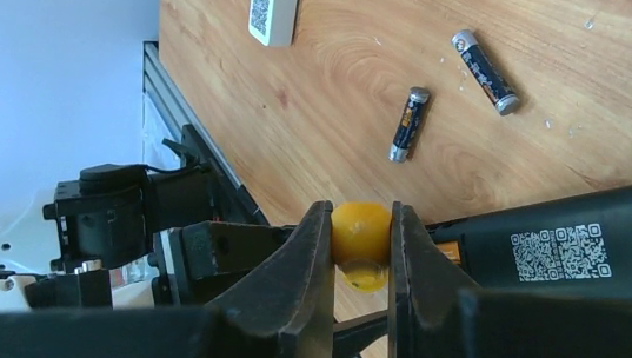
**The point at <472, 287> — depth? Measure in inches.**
3.3 in

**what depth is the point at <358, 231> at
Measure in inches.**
5.0 in

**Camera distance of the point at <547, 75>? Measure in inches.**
7.4 in

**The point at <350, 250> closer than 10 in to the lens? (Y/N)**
Y

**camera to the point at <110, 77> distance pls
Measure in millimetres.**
735 mm

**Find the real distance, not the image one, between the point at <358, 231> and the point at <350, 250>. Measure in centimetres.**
0.5 cm

